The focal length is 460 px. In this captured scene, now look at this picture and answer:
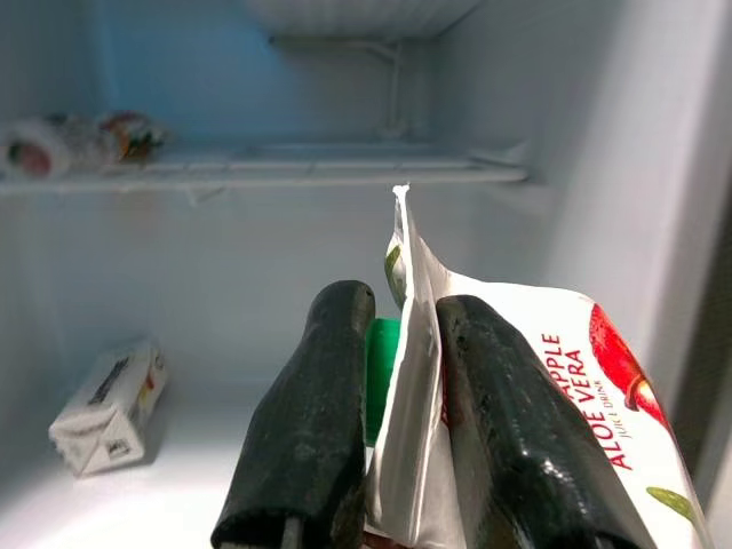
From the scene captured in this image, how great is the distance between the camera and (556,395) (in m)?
0.065

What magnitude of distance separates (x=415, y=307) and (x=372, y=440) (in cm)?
2.5

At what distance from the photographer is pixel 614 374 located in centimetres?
11.8

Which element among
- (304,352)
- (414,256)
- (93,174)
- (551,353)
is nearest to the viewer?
(304,352)

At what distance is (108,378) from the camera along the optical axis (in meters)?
0.318

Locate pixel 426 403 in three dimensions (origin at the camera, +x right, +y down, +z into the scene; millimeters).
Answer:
(11, 24, 81)

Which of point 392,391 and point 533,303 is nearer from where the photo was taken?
point 392,391

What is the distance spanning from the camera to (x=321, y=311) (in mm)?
83

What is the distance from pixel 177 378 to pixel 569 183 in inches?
12.96

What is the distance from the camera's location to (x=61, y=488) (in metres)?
0.286

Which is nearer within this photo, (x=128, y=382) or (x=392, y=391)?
(x=392, y=391)

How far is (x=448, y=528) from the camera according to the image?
7.6 cm

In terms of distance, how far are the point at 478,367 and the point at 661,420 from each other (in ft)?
0.230

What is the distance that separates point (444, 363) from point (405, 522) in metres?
0.027

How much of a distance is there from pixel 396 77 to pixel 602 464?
0.444 meters

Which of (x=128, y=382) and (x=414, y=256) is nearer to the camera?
(x=414, y=256)

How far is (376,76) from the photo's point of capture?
450 millimetres

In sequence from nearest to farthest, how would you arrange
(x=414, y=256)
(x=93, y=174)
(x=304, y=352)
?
1. (x=304, y=352)
2. (x=414, y=256)
3. (x=93, y=174)

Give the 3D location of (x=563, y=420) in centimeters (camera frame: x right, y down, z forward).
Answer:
(2.7, 2.1, 6.1)

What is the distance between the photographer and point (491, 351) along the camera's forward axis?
72 mm

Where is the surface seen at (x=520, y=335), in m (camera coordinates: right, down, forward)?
(0.027, 0.012, 0.080)

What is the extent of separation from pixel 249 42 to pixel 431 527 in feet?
1.477

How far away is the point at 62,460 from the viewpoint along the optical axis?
0.988ft
